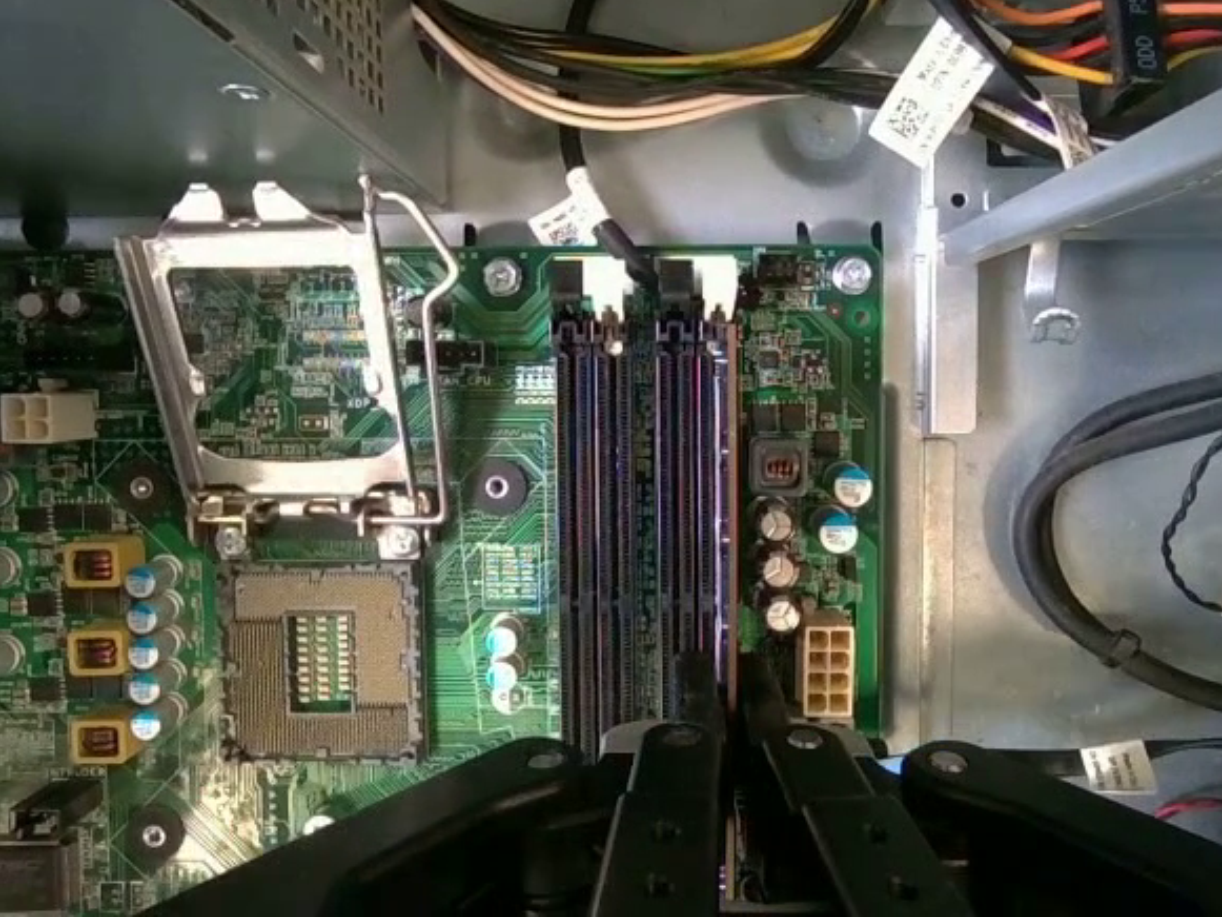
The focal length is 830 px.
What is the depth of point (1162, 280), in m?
0.18
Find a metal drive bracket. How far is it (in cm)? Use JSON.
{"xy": [1172, 160], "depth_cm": 9.7}
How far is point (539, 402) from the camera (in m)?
0.17
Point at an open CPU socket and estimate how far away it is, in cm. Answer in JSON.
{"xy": [312, 653], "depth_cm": 17.5}
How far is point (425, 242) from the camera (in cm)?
17.8
